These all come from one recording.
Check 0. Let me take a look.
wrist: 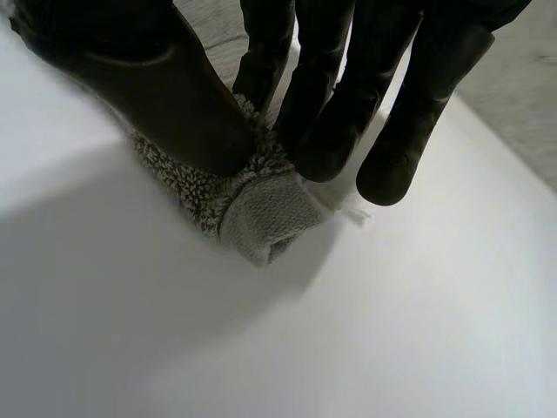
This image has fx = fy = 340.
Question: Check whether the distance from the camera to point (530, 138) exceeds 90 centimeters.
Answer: no

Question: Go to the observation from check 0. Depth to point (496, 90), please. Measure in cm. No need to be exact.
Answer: roughly 53 centimeters

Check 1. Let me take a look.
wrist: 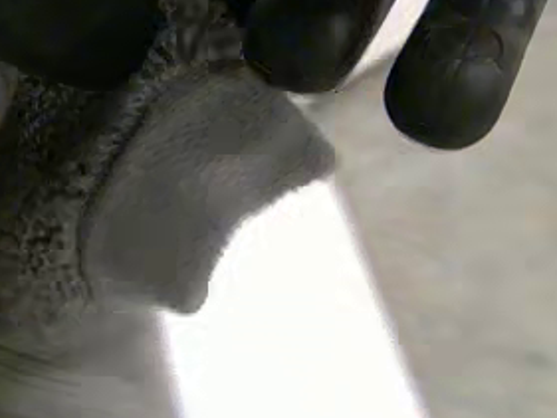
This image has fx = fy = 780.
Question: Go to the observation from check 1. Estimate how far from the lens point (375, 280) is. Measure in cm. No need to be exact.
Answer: roughly 75 centimeters

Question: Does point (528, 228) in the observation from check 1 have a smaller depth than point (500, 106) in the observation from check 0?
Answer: no

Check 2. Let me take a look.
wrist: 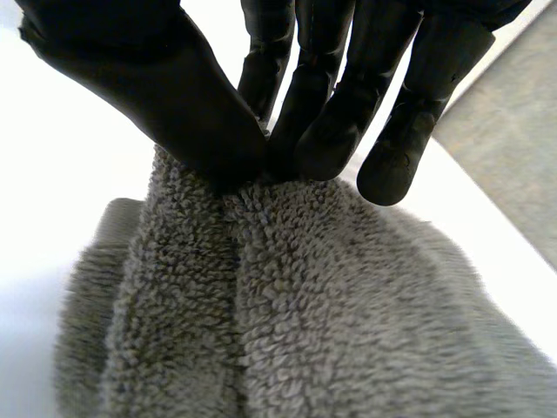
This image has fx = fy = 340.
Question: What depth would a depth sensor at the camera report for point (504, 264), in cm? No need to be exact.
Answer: roughly 43 centimeters

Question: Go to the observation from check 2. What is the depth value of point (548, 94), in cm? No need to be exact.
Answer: roughly 64 centimeters

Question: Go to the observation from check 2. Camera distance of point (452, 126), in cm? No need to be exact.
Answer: roughly 80 centimeters

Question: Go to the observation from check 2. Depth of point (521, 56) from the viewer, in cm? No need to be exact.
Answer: roughly 70 centimeters

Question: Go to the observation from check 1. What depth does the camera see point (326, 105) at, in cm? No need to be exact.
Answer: roughly 89 centimeters

